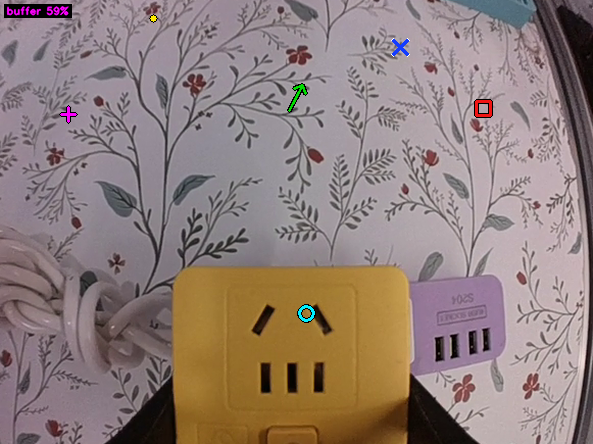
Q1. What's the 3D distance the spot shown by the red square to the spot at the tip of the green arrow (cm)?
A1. 14.5 cm

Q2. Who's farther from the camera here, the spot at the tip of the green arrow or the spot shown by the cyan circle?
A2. The spot at the tip of the green arrow

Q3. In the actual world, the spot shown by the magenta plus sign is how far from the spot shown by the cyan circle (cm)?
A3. 21.8 cm

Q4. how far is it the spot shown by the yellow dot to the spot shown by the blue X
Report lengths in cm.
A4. 19.4 cm

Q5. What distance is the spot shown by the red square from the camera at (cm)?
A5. 23.9 cm

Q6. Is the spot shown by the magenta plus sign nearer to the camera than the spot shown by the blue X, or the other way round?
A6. The spot shown by the magenta plus sign

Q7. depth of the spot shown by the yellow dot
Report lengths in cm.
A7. 22.2 cm

